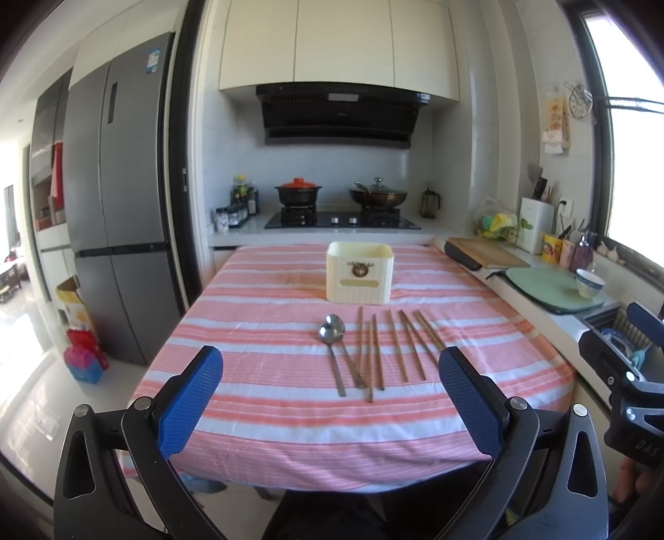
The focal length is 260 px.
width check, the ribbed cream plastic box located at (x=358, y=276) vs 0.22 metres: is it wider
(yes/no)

No.

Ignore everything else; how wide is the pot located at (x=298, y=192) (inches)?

7.9 inches.

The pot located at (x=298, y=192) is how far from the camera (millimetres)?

1224 millimetres.

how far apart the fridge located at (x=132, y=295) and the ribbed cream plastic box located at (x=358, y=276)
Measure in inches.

47.3 inches.

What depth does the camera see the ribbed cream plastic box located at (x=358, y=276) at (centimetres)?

60.5 centimetres.

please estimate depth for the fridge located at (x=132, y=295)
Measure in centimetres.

105.8 centimetres.

